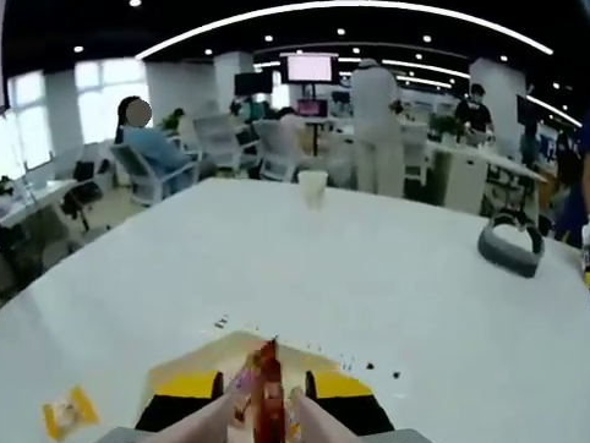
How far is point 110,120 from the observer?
148.36 inches

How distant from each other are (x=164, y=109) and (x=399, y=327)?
5.98 metres

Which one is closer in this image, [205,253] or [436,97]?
[205,253]

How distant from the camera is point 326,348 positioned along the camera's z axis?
280 mm

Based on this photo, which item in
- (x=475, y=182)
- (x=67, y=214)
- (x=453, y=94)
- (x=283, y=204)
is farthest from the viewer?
(x=453, y=94)

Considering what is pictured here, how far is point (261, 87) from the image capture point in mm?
3311

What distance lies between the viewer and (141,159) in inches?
54.96

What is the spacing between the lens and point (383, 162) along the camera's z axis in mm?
1885

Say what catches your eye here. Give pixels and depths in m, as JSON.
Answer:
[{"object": "red packet", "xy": [267, 420], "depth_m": 0.093}, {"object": "paper cup", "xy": [312, 187], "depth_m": 0.660}]

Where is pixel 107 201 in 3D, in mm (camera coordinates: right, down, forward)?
(-2925, -408, 3309)

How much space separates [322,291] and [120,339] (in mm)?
303

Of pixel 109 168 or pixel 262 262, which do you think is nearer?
pixel 262 262

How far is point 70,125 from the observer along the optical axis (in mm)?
3021

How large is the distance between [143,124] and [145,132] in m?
0.09

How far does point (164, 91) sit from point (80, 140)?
2.21 metres

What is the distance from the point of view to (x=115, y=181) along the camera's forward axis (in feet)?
12.89

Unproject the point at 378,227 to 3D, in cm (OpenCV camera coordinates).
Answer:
(19.1, 0.9, 56.8)

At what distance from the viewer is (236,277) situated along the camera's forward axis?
0.41 m
